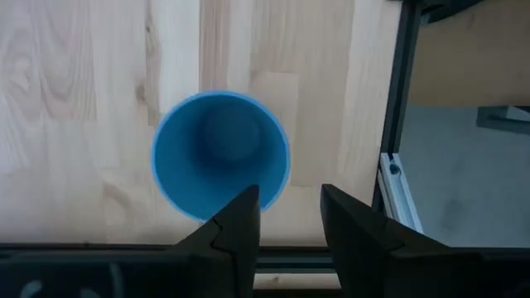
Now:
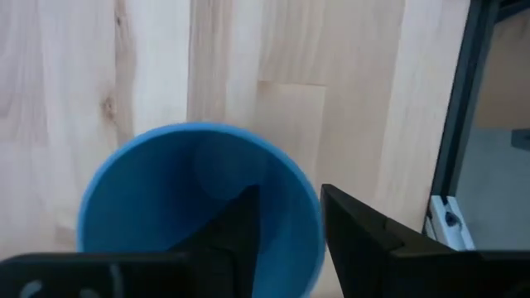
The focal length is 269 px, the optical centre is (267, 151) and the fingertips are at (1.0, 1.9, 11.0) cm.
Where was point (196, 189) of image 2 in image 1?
[207, 149]
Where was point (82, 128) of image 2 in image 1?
[122, 108]
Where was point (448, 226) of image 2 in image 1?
[391, 174]
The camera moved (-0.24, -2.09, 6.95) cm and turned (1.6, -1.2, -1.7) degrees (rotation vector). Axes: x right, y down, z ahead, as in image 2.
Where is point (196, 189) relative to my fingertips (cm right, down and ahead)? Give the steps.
Same point in image 1: (207, 149)
Lens distortion: small
Corrected for the turn = (207, 149) rotated by (-1.6, 1.2, 1.7) degrees = (213, 155)
Parallax in y = 155 - 189 = -34 px
Pixels from centre = 155 - 151 = 4 px
Depth = (focal length * move down - pixels from centre * move ahead) / parallax = (269 * (-2.09) - 4 * 6.95) / (-34) = (-562.21 - 27.8) / (-34) = -590.01 / (-34) = 17.4 cm
Right of the camera = (x - centre x) * depth / focal length = (196 - 267) * 17.4 / 269 = -4.6 cm
Down from the camera = (y - centre y) * depth / focal length = (189 - 151) * 17.4 / 269 = 2.5 cm
From the fingertips = (right, down, depth) - fingertips = (-4.6, 2.5, 17.4) - (1.0, 1.9, 11.0) = (-5.6, 0.6, 6.4) cm
Between the fingers? no
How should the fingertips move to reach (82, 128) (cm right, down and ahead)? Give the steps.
Same point in image 1: (122, 108)
Lens distortion: small
Corrected for the turn = (122, 108) rotated by (-1.6, 1.2, 1.7) degrees = (131, 112)
Parallax in x = 131 - 82 = 49 px
Pixels from centre = 131 - 267 = -136 px
Depth = (focal length * move right - pixels from centre * move ahead) / parallax = (269 * (-0.24) - (-136) * 6.95) / 49 = (-64.56 - (-945.2)) / 49 = 880.64 / 49 = 18.0 cm
Right of the camera = (x - centre x) * depth / focal length = (82 - 267) * 18.0 / 269 = -12.4 cm
Down from the camera = (y - centre y) * depth / focal length = (128 - 151) * 18.0 / 269 = -1.5 cm
From the fingertips = (right, down, depth) - fingertips = (-12.4, -1.5, 18.0) - (1.0, 1.9, 11.0) = (-13.4, -3.4, 7.0) cm
Between the fingers? no
